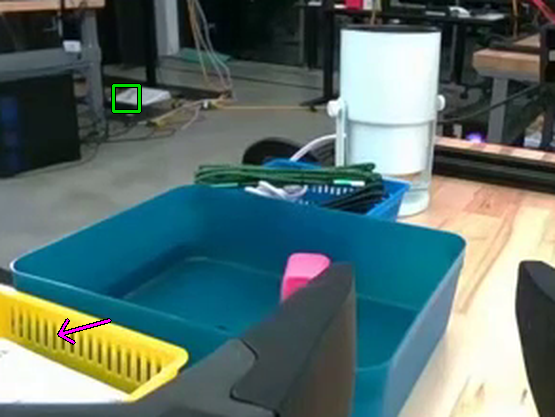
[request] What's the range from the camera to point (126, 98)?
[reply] approx. 4.43 m
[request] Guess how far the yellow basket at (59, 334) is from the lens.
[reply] approx. 0.38 m
